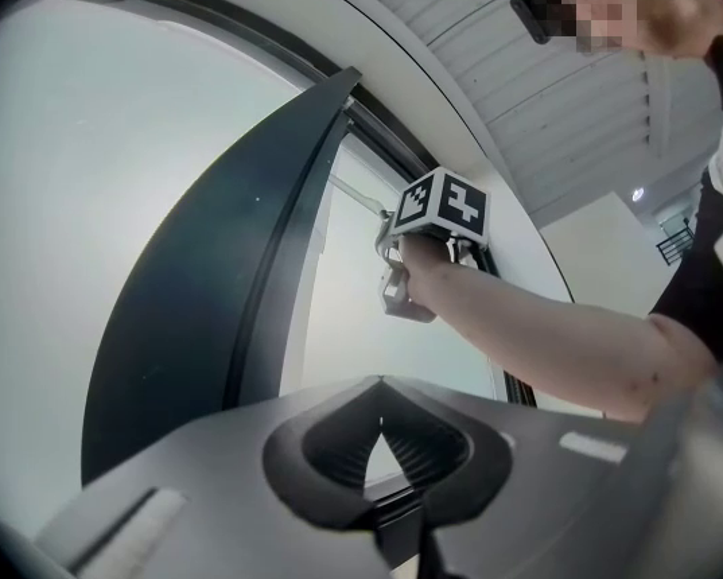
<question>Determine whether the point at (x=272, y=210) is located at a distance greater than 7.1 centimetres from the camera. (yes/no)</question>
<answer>Yes.</answer>
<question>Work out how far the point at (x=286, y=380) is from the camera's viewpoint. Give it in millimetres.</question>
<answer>218 millimetres.</answer>
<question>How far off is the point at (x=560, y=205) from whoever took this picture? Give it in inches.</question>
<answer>57.0 inches.</answer>
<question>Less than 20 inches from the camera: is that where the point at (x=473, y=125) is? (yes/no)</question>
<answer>No.</answer>
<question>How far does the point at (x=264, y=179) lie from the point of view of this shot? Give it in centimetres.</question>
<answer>15.9 centimetres.</answer>
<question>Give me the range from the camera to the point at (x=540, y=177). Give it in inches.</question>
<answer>52.0 inches.</answer>
